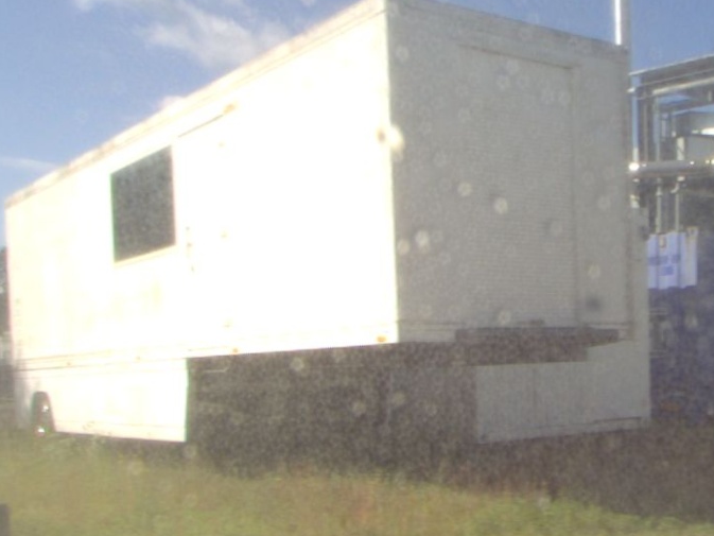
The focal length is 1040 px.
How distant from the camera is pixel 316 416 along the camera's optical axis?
40.3 ft

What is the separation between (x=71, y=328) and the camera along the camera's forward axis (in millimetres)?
14089

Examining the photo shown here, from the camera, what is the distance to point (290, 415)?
39.6ft

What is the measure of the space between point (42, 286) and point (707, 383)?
9321mm

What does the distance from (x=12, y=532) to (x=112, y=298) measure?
5.87 metres

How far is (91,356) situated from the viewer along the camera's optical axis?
13362 mm

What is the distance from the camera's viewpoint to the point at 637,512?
755 cm

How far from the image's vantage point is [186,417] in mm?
10874

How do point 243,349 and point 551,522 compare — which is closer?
point 551,522

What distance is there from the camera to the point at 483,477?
951 cm

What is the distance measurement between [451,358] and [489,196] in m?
1.25

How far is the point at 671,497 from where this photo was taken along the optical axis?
7.95 meters

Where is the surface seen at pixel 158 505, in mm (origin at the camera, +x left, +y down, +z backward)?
(1633, 1912, -8832)

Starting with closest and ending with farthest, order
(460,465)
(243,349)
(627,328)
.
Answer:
(627,328) → (243,349) → (460,465)

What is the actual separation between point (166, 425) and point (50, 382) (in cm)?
418

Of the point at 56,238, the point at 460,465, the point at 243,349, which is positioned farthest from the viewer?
the point at 56,238

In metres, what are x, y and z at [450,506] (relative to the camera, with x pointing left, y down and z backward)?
(-0.69, 1.72, -7.68)

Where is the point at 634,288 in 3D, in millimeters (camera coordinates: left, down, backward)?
(-2399, 154, -8830)

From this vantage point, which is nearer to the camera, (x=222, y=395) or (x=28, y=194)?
(x=222, y=395)

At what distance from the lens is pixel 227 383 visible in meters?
11.4

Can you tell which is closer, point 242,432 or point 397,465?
point 397,465

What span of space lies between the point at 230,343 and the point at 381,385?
2799 millimetres

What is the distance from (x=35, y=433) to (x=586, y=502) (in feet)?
31.5
